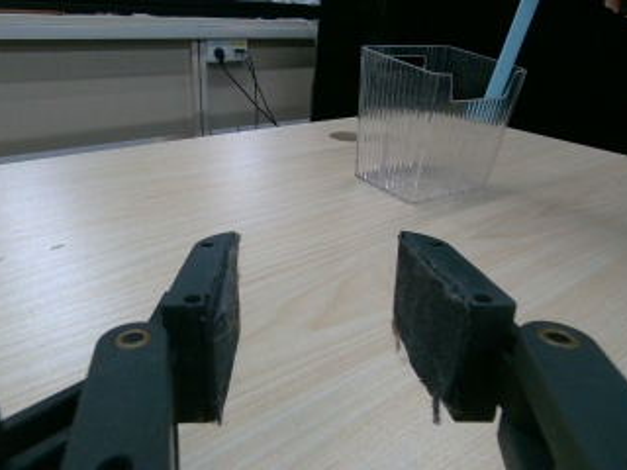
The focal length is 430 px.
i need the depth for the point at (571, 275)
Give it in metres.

It's roughly 0.28 m from the lens.

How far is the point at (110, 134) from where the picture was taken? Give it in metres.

The point at (110, 134) sits about 1.44 m away.

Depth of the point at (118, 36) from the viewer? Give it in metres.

I'd estimate 1.29 m.

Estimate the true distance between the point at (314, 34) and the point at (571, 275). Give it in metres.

About 1.61 m.

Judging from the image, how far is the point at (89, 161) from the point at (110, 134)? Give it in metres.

1.18 m

